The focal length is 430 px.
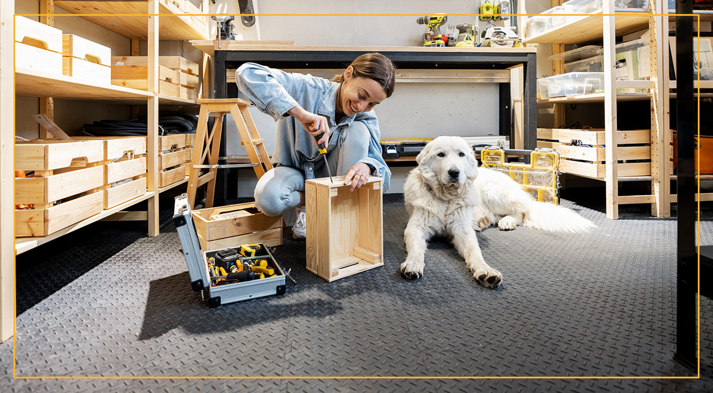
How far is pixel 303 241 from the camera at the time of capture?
2045mm

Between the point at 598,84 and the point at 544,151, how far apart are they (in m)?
0.57

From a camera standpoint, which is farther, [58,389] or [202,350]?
[202,350]

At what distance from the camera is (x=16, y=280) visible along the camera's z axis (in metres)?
1.46

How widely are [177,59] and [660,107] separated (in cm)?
284

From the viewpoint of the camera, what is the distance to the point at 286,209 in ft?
6.11

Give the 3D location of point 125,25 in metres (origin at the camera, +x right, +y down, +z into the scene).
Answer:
(-1.40, -1.03, 2.59)

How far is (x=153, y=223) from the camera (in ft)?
6.97

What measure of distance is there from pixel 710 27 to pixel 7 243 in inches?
149

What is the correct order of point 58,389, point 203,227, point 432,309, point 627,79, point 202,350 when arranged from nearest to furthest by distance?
point 58,389 → point 202,350 → point 432,309 → point 203,227 → point 627,79

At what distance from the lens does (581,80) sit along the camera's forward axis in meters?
2.78

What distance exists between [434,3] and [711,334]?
9.90 ft

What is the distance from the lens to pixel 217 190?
3119mm

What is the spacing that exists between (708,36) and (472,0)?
158 cm

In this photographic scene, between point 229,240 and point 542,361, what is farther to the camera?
point 229,240

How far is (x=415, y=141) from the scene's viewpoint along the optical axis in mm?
3186

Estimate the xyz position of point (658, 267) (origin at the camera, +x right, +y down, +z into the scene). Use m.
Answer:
(1.11, 0.26, 1.58)

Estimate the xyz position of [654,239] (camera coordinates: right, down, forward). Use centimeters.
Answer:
(138, 20, 198)

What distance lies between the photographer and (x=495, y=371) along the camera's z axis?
0.92 m

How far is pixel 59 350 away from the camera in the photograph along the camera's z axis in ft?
3.34

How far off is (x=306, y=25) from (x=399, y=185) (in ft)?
4.76

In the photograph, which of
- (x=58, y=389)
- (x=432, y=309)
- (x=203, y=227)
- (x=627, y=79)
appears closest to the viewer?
(x=58, y=389)

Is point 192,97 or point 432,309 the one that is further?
point 192,97
